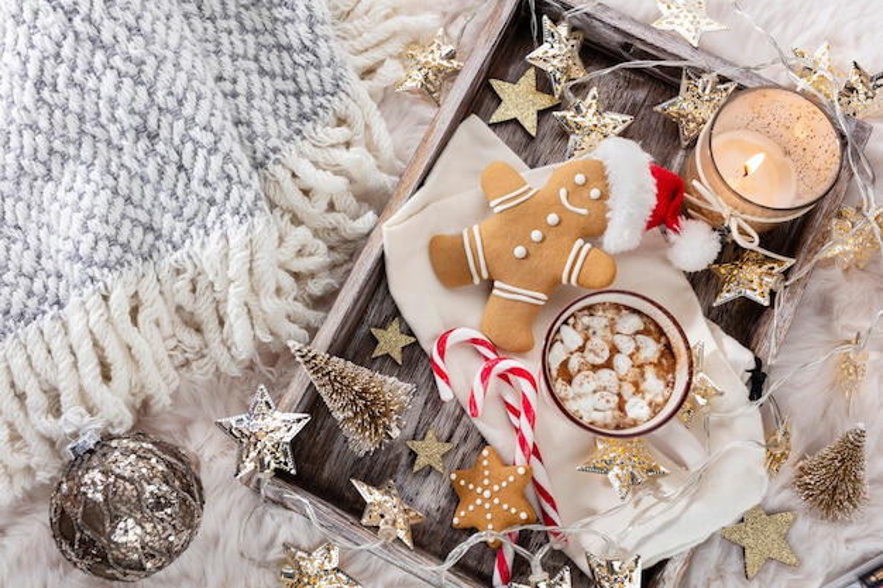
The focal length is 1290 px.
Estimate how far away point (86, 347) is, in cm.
71.9
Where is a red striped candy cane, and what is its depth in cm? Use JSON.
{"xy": [521, 423], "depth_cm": 70.7}
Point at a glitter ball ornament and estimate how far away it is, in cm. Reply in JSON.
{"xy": [126, 506], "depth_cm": 69.1}
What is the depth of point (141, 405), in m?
0.76
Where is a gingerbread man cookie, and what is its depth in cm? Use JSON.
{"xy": [562, 233], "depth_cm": 70.3}
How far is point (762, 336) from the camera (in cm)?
73.1
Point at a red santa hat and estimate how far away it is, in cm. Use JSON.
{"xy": [650, 206], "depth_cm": 69.6}
